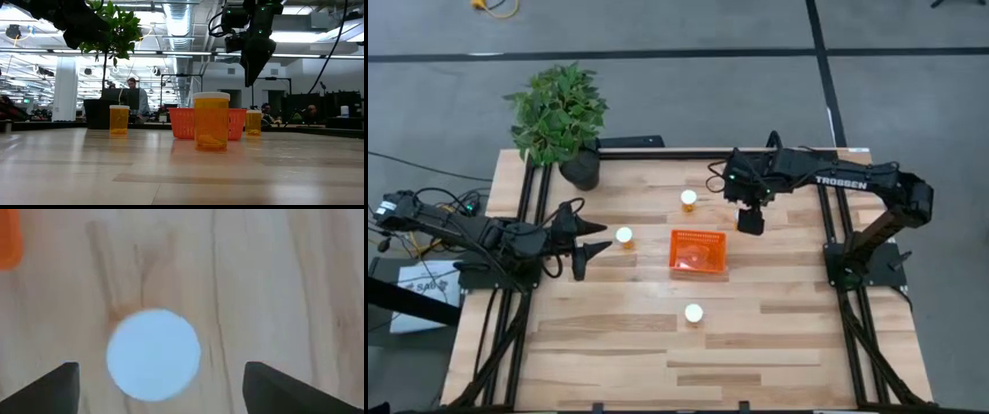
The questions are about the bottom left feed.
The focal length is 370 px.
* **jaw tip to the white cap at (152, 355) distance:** 6.6 centimeters.
